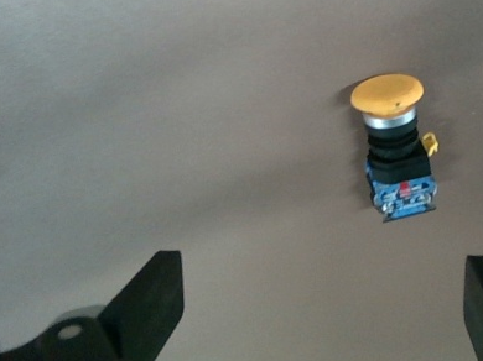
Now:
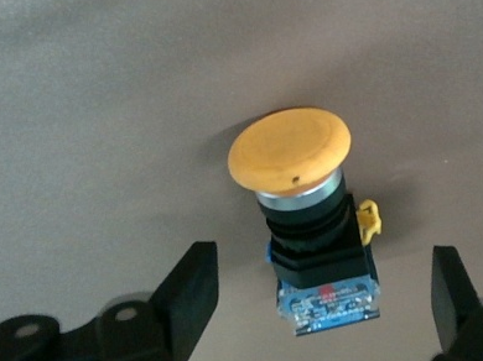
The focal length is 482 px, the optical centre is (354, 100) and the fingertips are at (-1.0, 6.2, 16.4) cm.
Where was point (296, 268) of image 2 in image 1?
[387, 169]
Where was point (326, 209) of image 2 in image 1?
[407, 130]
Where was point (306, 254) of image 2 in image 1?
[394, 160]
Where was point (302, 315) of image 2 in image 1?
[388, 205]
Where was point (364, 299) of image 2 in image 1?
[426, 195]
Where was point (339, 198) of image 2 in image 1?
[414, 125]
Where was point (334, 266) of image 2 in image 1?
[411, 168]
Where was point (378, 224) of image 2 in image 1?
[436, 145]
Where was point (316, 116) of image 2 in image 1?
[400, 77]
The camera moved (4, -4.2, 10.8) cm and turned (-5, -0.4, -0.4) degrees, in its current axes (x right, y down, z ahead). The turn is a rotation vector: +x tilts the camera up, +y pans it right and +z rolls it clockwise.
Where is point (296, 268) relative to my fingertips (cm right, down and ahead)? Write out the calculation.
In image 1: (387, 169)
Lens distortion: small
With the camera's turn undone = (387, 169) rotated by (5, 0.4, 0.4) degrees = (390, 127)
Disparity in y = 127 - 268 = -141 px
Pixels from centre = 127 - 100 = 27 px
Depth = (focal length × move down - pixels from centre × move ahead) / disparity = (482 × (-4.2) - 27 × 10.8) / (-141) = (-2024.4 - 291.6) / (-141) = -2316 / (-141) = 16.4 cm
Right of the camera = (x - centre x) × depth / focal length = (296 - 354) × 16.4 / 482 = -2.0 cm
Down from the camera = (y - centre y) × depth / focal length = (268 - 100) × 16.4 / 482 = 5.7 cm
From the fingertips = (right, down, depth) - fingertips = (-2.0, 5.7, 16.4) - (-1.0, 6.2, 16.4) = (-1.0, -0.5, 0.0) cm
Between the fingers? yes
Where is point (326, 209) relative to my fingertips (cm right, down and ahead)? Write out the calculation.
In image 1: (407, 130)
Lens distortion: small
With the camera's turn undone = (407, 130) rotated by (5, 0.4, 0.4) degrees = (410, 88)
Disparity in y = 88 - 209 = -121 px
Pixels from centre = 88 - 100 = -12 px
Depth = (focal length × move down - pixels from centre × move ahead) / disparity = (482 × (-4.2) - (-12) × 10.8) / (-121) = (-2024.4 - (-129.6)) / (-121) = -1894.8 / (-121) = 15.7 cm
Right of the camera = (x - centre x) × depth / focal length = (326 - 354) × 15.7 / 482 = -0.9 cm
Down from the camera = (y - centre y) × depth / focal length = (209 - 100) × 15.7 / 482 = 3.6 cm
From the fingertips = (right, down, depth) - fingertips = (-0.9, 3.6, 15.7) - (-1.0, 6.2, 16.4) = (0.1, -2.6, -0.7) cm
Between the fingers? no
